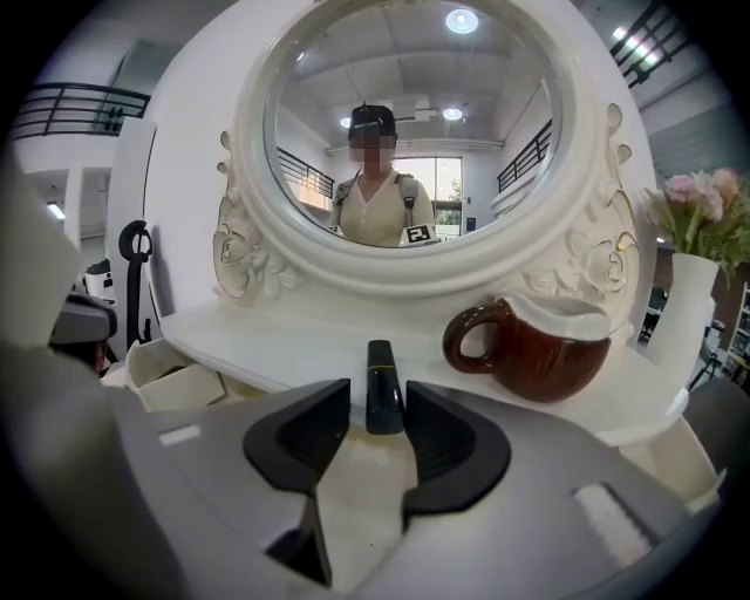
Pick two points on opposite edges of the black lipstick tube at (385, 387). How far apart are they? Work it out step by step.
Actual span ≈ 1.9 cm
Opposite edges: (367, 387), (399, 387)
Span in pixels = 399 - 367 = 32 px
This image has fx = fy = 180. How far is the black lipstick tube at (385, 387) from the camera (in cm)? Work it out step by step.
Depth = focal length * actual span / span in pixels = 180 * 1.9 / 32 = 10.7 cm
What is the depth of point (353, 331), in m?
0.204
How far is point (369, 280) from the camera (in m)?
0.184
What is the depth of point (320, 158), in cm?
284.6
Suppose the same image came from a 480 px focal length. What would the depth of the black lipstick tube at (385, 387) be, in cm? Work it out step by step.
Depth = focal length * actual span / span in pixels = 480 * 1.9 / 32 = 28.5 cm
